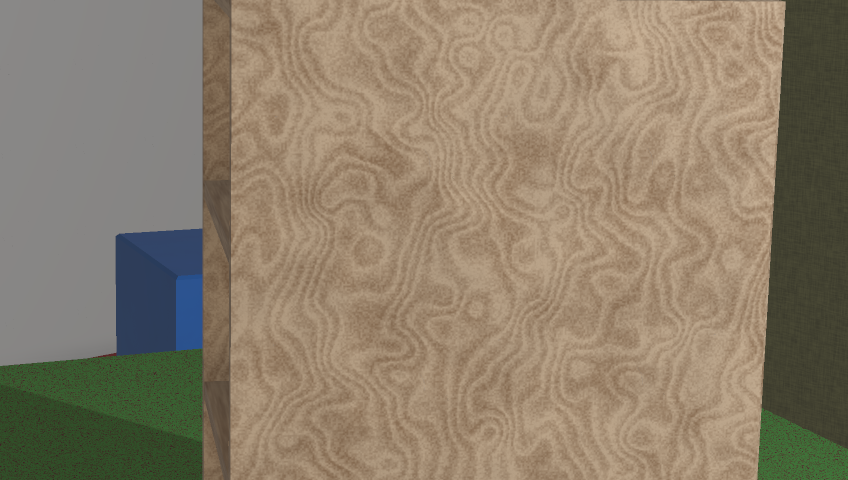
is the point at (10, 466) nearer to camera compared to the point at (471, 43)
Answer: no
How far is the point at (669, 401) away from the point at (471, 43)?
Answer: 24.6 cm
If I'm looking through this camera, how far away is the point at (669, 401)?
Answer: 114.2 cm
